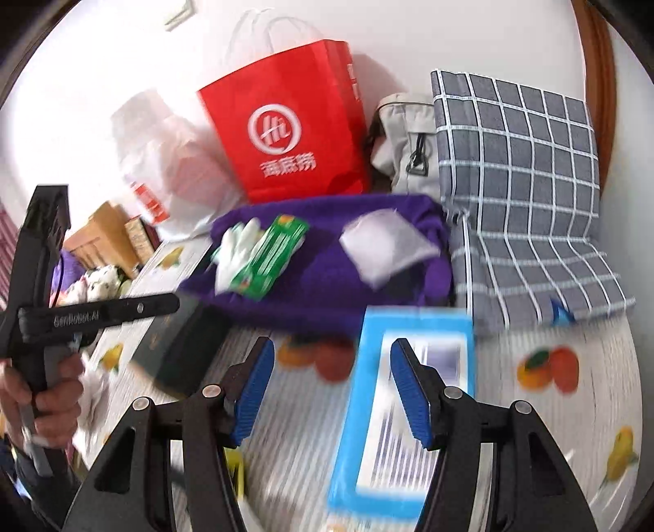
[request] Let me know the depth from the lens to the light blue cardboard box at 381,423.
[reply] I'd estimate 14.1 cm.
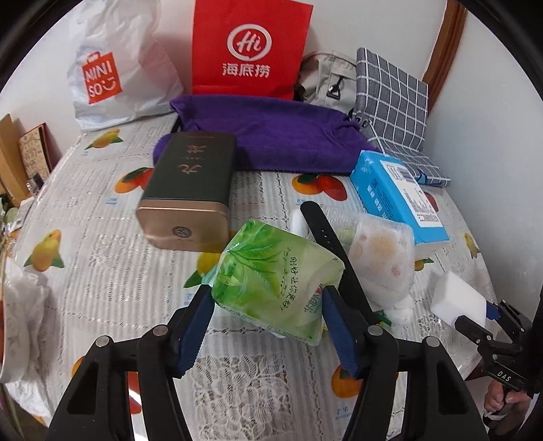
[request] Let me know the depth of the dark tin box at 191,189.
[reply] I'd estimate 16.2 cm.
